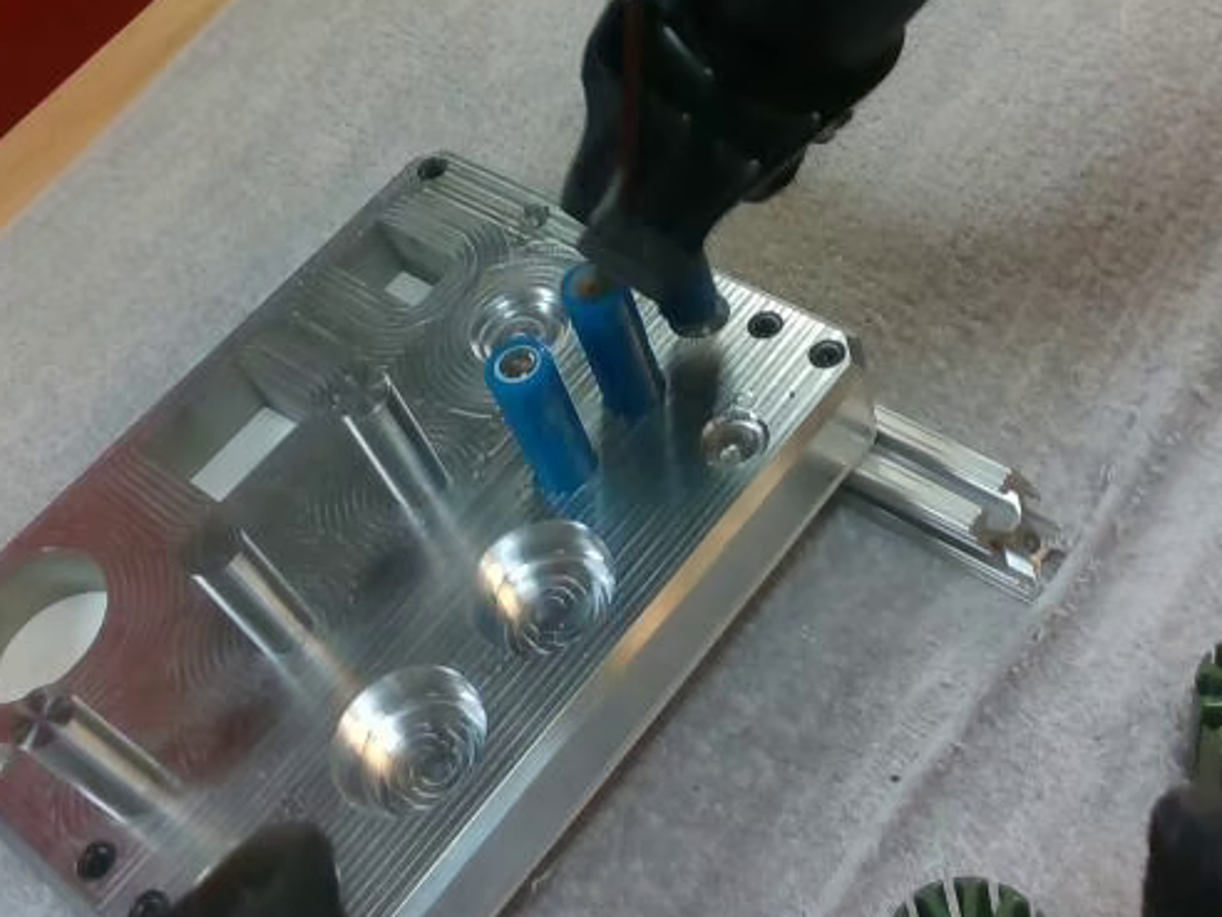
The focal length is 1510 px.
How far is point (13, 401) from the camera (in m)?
0.573
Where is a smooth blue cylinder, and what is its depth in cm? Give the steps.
Location: (525, 376)
Opposite edges: (510, 431), (570, 401)
Size in pixels = √((570 - 510)² + (431 - 401)²) = 67 px
Real size ≈ 1.8 cm
Distance from the camera = focal length · real size / size in pixels = 1510 · 1.8 / 67 = 40.6 cm
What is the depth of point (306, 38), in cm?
66.6
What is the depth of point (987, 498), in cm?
43.1
